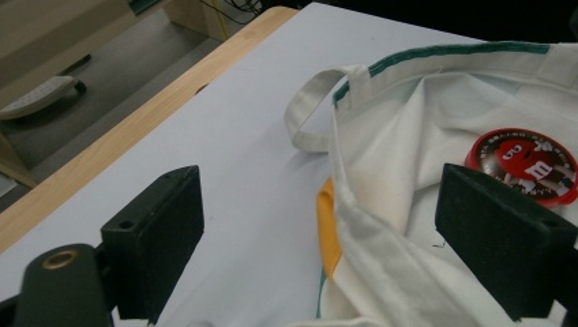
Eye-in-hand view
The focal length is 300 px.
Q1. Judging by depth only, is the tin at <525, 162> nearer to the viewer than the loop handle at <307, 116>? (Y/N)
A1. Y

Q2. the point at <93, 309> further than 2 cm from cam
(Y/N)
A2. Y

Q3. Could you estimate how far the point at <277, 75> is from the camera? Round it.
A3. 42 cm

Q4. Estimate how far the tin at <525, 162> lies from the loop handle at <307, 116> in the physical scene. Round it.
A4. 17 cm

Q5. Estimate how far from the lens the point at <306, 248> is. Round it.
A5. 27 cm

